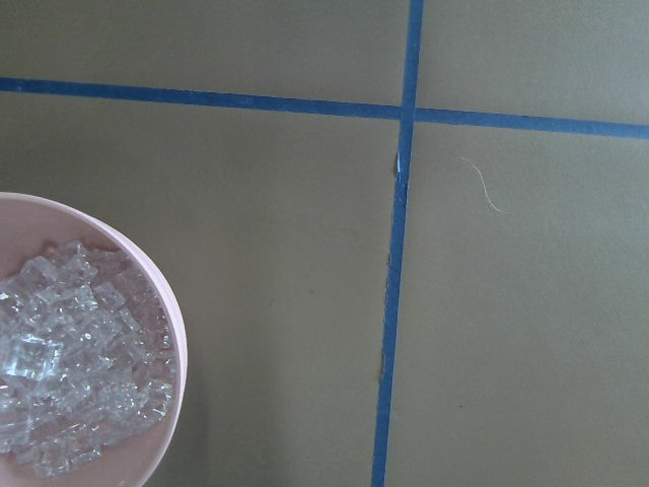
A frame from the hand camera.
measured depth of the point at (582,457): 369 mm
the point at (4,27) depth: 344 mm
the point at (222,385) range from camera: 362 mm
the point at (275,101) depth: 349 mm
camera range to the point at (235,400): 363 mm
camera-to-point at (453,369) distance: 363 mm
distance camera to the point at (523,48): 348 mm
